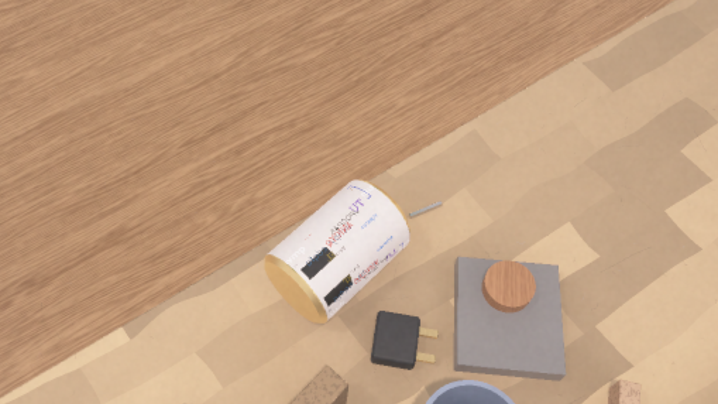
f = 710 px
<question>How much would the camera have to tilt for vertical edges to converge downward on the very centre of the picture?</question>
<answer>30 degrees.</answer>
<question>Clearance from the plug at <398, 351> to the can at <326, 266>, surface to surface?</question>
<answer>2.4 cm.</answer>
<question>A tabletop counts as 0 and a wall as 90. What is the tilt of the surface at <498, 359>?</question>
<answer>0 degrees.</answer>
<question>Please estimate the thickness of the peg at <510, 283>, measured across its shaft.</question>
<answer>4.2 cm.</answer>
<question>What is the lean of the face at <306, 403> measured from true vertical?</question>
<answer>90 degrees.</answer>
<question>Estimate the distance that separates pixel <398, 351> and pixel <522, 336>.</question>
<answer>10.4 cm.</answer>
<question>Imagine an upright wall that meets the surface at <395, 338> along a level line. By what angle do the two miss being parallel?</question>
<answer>90 degrees.</answer>
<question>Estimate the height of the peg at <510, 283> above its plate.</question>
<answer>1.3 cm.</answer>
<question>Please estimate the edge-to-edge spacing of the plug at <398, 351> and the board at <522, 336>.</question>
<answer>1.5 cm.</answer>
